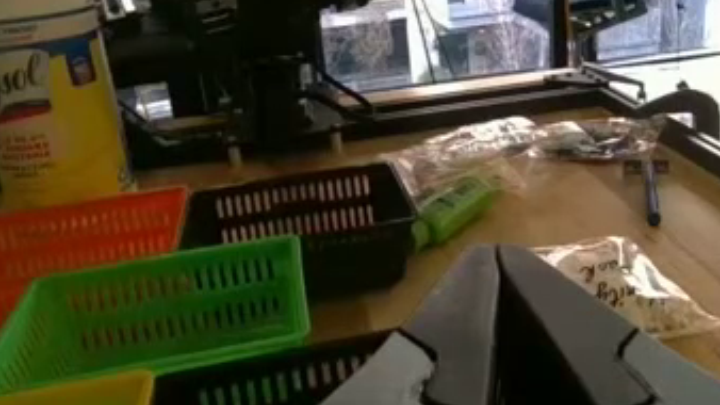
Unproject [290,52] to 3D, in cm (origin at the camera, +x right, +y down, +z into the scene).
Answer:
(-7.0, -15.6, 71.7)

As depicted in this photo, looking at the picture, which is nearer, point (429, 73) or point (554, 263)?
point (554, 263)

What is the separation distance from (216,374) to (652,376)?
0.28 meters

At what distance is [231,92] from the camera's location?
809 millimetres

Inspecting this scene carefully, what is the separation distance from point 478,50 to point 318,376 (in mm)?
3496

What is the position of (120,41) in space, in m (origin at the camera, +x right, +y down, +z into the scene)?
(-0.368, -0.251, 1.100)

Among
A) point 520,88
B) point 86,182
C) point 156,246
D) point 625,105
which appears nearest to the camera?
point 156,246

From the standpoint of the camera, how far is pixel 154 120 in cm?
86.2

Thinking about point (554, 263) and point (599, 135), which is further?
point (599, 135)

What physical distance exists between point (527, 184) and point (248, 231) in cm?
23.8

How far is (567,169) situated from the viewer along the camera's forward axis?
61.0 centimetres

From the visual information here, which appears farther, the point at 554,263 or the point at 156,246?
the point at 156,246

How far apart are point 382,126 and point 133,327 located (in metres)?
0.40

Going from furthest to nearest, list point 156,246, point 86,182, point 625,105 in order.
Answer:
point 625,105
point 86,182
point 156,246

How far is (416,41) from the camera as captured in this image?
3.52 metres

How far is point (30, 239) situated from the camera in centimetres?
52.4

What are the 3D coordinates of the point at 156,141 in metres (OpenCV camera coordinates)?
(-0.208, -0.064, 0.741)

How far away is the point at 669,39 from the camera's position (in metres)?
3.69

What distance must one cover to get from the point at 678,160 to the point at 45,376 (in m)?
0.52

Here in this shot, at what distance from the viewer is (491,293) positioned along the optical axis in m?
0.08

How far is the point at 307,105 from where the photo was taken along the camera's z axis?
75.2 cm

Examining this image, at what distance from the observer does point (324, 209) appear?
538 mm

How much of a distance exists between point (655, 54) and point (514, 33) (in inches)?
33.47
